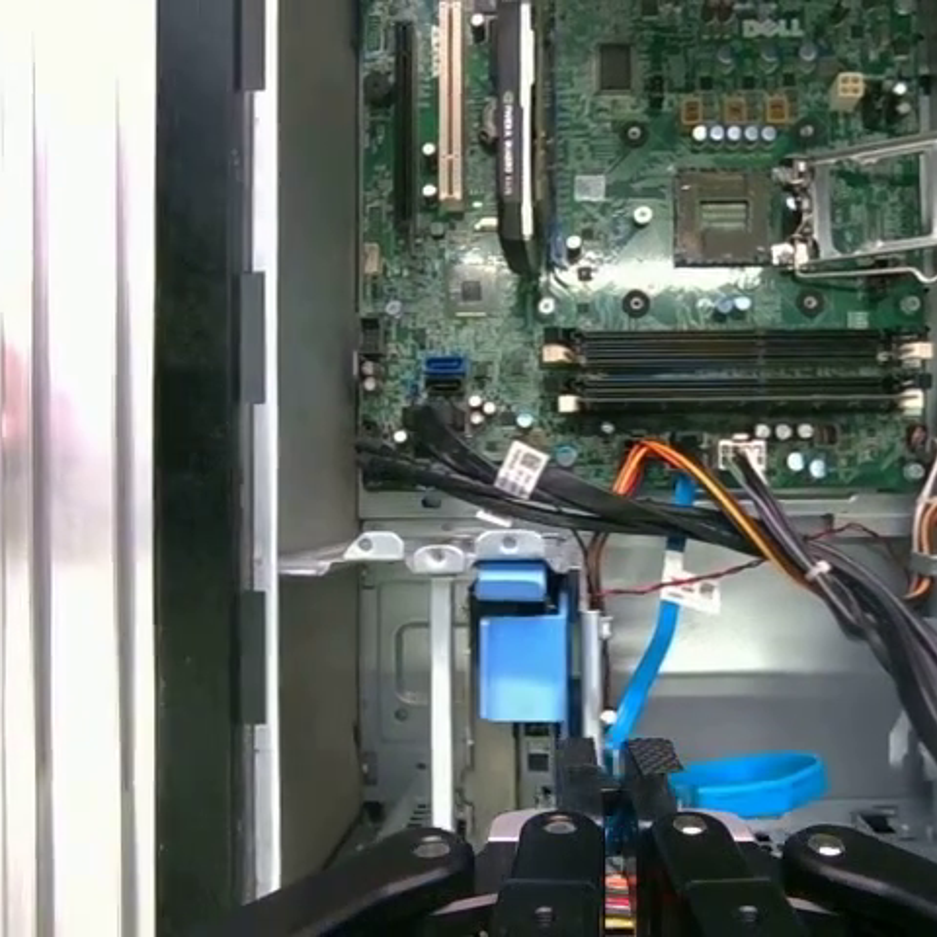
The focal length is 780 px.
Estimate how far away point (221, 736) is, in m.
0.177
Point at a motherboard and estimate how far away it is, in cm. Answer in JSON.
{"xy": [633, 209], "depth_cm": 33.5}
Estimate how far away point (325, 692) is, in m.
0.292
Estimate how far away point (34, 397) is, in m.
0.358
